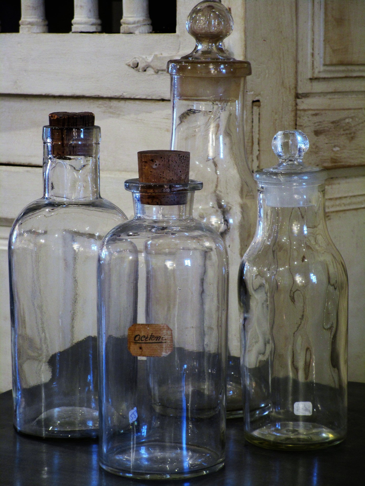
### The bottle shoulder at 68,216, length end to end?
(A) 182 mm (B) 332 mm (C) 99 mm
C

### Of the two, the dark brown cork stopper at 164,174 and the bottle lip at 209,67, which is closest to the camera?
(A) the dark brown cork stopper (B) the bottle lip
A

### How far from the camera would you say the bottle shoulder at 68,216 is?
(A) 256 mm (B) 875 mm (C) 473 mm
B

### Figure out the length of the bottle lip at 209,67.
(A) 78 mm (B) 38 mm
A

### Quick check: width of the dark brown cork stopper at 164,174?
(A) 28 mm (B) 58 mm (C) 19 mm (D) 40 mm
D

